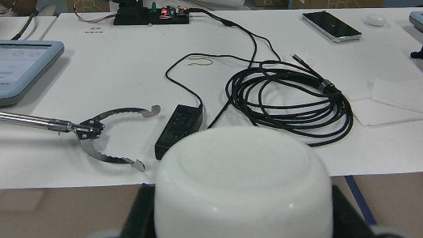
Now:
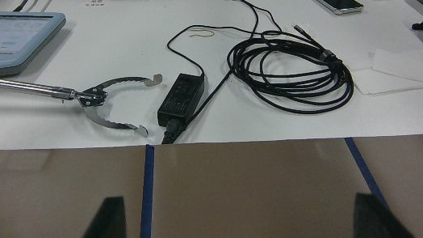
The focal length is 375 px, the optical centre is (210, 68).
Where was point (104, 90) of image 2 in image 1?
[101, 122]
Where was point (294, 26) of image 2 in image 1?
[292, 55]
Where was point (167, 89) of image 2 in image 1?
[165, 121]
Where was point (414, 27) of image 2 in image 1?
[413, 56]
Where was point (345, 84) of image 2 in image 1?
[344, 115]
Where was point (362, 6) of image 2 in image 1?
[360, 34]
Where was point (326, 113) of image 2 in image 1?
[326, 146]
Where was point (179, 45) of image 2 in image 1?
[178, 74]
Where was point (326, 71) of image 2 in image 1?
[325, 102]
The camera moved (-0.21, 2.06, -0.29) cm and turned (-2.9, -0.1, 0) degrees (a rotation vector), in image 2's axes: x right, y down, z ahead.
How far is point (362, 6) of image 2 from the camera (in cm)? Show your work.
In image 1: (360, 34)
Lens distortion: small
With the camera's turn undone = (360, 34) rotated by (2.9, 0.1, 0) degrees = (362, 15)
Parallax in y = 15 - 6 = 9 px, too small to triangulate
Estimated depth ~ 91.3 cm
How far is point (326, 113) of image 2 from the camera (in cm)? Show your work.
In image 1: (326, 146)
Lens distortion: small
With the camera's turn undone = (326, 146) rotated by (2.9, 0.1, 0) degrees = (326, 126)
Parallax in y = 126 - 113 = 13 px
Pixels from centre = 126 - 68 = 58 px
Depth = (focal length * move down - pixels from centre * move ahead) / parallax = (375 * 2.06 - 58 * (-0.29)) / 13 = (772.5 - (-16.82)) / 13 = 789.32 / 13 = 60.7 cm
